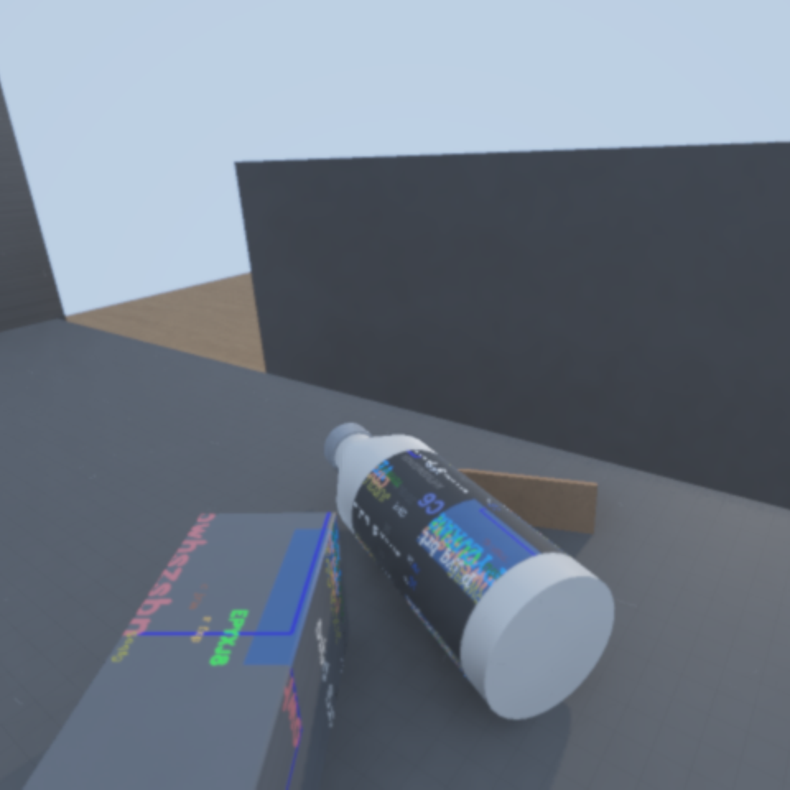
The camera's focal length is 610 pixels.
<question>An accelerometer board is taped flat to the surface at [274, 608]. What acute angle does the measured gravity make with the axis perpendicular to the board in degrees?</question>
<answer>0°</answer>
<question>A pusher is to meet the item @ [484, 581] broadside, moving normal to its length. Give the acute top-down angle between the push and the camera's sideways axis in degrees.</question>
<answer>26°</answer>
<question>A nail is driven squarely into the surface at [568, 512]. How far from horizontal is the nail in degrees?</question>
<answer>0°</answer>
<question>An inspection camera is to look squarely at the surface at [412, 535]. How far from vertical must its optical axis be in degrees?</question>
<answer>49°</answer>
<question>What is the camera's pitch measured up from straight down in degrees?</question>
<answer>67°</answer>
